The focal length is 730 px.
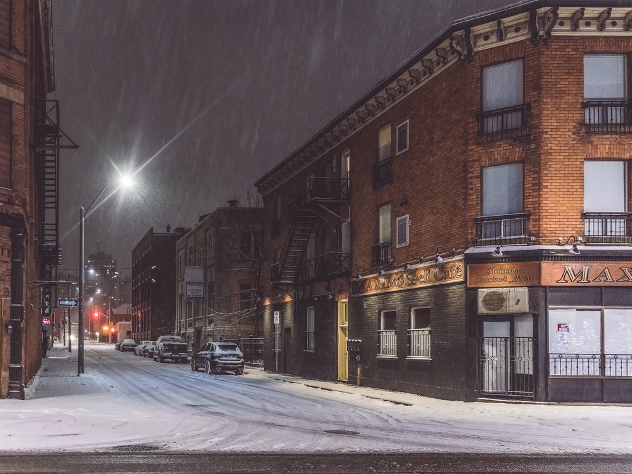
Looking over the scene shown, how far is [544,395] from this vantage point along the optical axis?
20145 millimetres

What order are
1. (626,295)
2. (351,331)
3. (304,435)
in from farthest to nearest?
(351,331)
(626,295)
(304,435)

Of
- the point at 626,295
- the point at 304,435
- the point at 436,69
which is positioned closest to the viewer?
the point at 304,435

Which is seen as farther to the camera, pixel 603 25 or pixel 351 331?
pixel 351 331

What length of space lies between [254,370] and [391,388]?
1762 centimetres

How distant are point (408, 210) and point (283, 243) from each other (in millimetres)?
14702

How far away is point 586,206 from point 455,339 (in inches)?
214

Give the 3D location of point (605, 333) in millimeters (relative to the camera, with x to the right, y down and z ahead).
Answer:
(8093, 2692, 20441)

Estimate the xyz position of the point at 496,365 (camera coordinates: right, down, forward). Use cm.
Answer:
(527, 376, 2128)

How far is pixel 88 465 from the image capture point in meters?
10.4

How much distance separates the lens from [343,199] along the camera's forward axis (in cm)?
3196

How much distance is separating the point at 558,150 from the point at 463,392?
24.7 ft

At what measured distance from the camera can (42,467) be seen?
10.2 meters

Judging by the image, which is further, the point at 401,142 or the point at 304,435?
the point at 401,142

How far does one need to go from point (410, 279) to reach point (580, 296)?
6.32 m

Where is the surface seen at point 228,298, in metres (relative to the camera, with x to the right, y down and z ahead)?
(-7.12, 4.96, 59.16)

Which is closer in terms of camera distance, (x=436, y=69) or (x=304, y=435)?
(x=304, y=435)

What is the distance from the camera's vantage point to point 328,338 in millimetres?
33037

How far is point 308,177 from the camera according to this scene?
1460 inches

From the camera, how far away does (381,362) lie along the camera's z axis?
27.5 m

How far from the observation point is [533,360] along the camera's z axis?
806 inches

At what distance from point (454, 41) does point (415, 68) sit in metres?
2.83

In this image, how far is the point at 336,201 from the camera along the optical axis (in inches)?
1264
